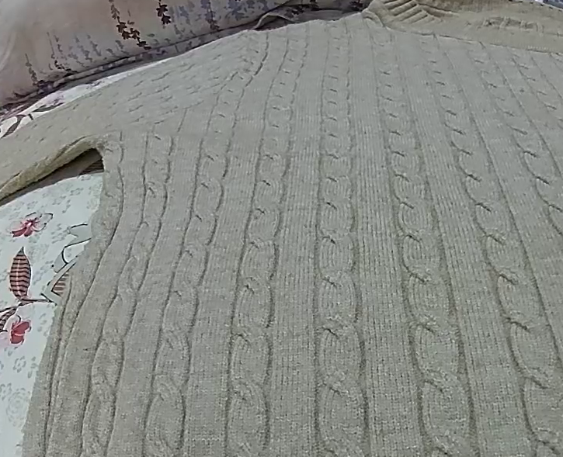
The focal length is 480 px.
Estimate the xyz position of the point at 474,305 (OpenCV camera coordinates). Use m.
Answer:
(0.057, 0.022, 0.134)

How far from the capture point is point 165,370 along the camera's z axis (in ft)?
0.463

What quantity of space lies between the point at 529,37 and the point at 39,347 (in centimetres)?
34.6

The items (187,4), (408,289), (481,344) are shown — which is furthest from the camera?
(187,4)

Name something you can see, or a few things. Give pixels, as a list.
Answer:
- beige cable-knit sweater (412, 267)

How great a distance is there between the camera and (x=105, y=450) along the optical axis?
0.412 feet

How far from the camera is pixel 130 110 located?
0.298m

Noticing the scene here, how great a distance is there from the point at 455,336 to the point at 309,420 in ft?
0.157

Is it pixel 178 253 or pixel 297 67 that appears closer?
pixel 178 253

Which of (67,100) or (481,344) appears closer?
(481,344)

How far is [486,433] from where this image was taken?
0.104 m

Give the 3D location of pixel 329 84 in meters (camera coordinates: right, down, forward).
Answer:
(0.023, -0.083, 0.267)

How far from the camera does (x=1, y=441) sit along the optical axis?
0.145 metres

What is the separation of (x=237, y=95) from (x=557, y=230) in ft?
0.633

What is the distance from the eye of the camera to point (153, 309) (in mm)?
160

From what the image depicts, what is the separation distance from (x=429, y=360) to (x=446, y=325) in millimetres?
13

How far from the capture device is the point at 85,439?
12.9 cm

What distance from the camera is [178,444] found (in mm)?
122
